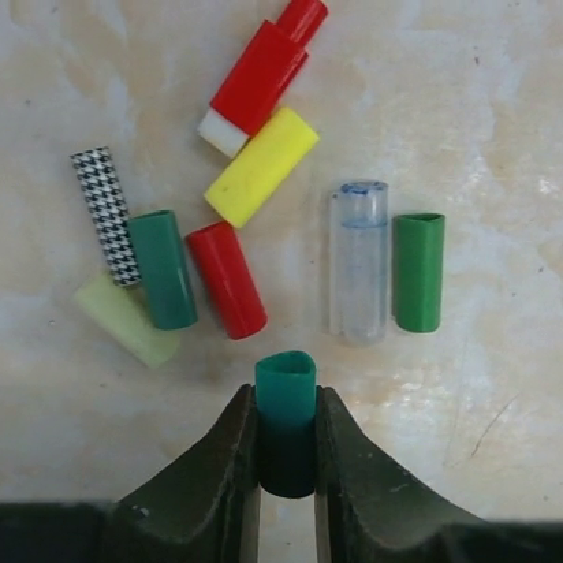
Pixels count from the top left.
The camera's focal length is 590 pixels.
Give me the longest visible dimension of the green cap located at 417,228. (in mm) Answer: 31 mm
From where this photo was taken, how far away is the yellow cap located at 284,140 (mm)? Answer: 141 mm
Quick question, how long is the yellow cap located at 284,140 (mm)? Answer: 30 mm
What would you say the width of the green cap located at 417,228 is (mm)? Answer: 12 mm
To pick up the red cap located at 212,242, how wide is it across (mm)? Answer: 12 mm
Width of the yellow cap located at 284,140 please. (in mm) Answer: 12 mm
